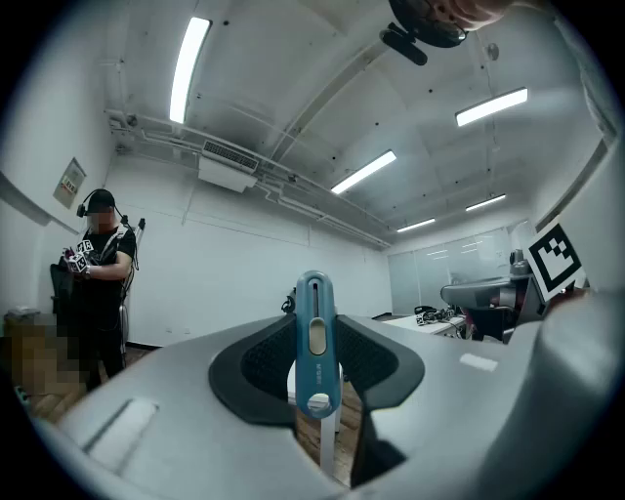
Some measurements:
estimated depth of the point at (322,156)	7.3 ft
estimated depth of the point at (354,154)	7.1 ft
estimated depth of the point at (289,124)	5.2 ft
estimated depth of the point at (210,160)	4.7 ft
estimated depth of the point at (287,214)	7.7 ft
